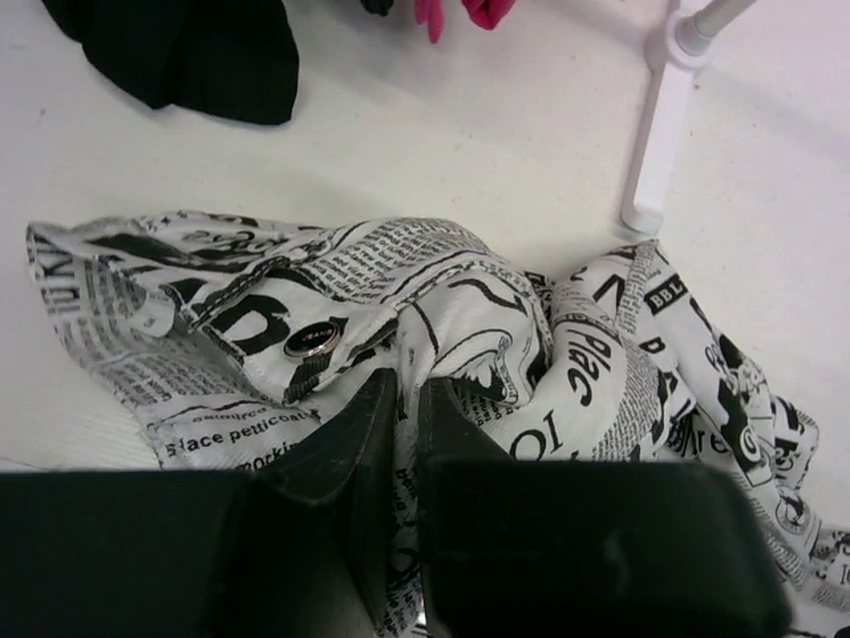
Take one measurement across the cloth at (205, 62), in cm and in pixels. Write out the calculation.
True span: about 14.1 cm
Endpoints: (90, 62), (298, 62)
Span in pixels = 298 - 90 = 208 px
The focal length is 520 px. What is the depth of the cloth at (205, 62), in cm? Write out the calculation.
Depth = focal length * true span / span in pixels = 520 * 14.1 / 208 = 35.2 cm
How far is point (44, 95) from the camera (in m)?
0.36
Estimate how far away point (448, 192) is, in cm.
42.8
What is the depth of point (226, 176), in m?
0.39
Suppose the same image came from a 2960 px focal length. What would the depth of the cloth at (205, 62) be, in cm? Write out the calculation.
Depth = focal length * true span / span in pixels = 2960 * 14.1 / 208 = 200.7 cm
